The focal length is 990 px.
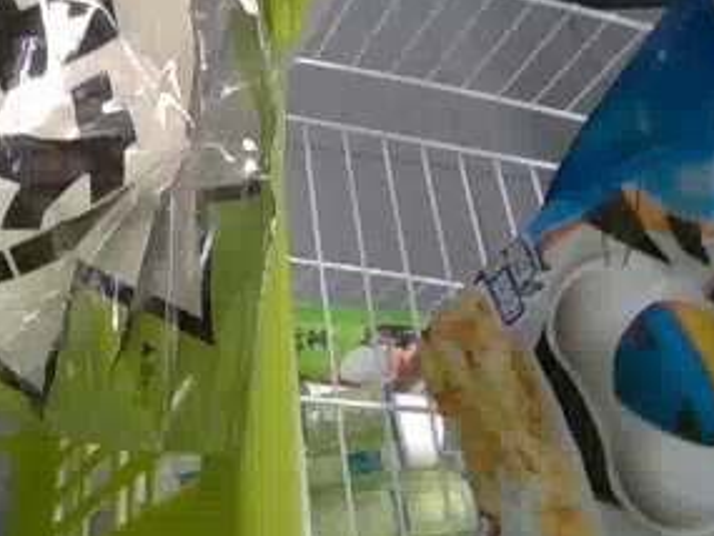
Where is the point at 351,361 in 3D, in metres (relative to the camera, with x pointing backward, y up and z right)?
(-0.744, -0.068, -0.006)

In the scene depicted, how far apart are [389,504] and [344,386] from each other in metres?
0.088

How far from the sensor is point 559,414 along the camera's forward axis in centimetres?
42.5

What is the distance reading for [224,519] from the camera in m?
0.200

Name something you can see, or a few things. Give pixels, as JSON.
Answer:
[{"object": "white snack bag", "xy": [8, 16]}]

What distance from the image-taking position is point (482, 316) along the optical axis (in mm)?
466

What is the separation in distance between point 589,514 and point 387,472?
12.18 inches

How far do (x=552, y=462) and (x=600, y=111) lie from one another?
159 mm

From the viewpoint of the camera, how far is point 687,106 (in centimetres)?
40.9

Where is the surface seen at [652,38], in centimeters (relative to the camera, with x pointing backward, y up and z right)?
(-44.1, 9.9, 12.5)

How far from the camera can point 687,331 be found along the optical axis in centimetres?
39.0

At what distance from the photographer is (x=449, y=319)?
18.98 inches

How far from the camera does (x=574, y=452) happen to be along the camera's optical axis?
417mm

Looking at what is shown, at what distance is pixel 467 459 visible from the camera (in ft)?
1.547

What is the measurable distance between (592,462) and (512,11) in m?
1.545
